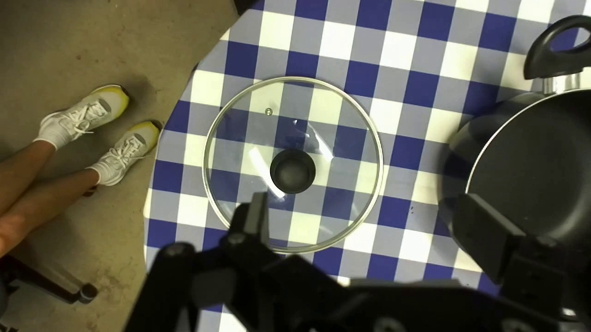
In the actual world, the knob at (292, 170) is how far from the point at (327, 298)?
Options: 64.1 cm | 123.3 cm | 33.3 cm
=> 33.3 cm
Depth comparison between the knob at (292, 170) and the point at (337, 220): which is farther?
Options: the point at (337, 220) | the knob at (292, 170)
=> the point at (337, 220)
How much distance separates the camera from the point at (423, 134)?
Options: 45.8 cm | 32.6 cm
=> 45.8 cm
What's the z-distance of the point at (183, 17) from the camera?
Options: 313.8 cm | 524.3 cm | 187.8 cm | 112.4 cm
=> 112.4 cm
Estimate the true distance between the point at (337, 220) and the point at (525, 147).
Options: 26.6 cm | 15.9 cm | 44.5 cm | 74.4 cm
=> 26.6 cm
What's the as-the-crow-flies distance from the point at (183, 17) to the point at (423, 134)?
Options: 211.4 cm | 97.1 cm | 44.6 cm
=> 97.1 cm
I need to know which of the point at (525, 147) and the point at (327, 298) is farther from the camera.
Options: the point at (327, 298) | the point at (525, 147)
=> the point at (525, 147)
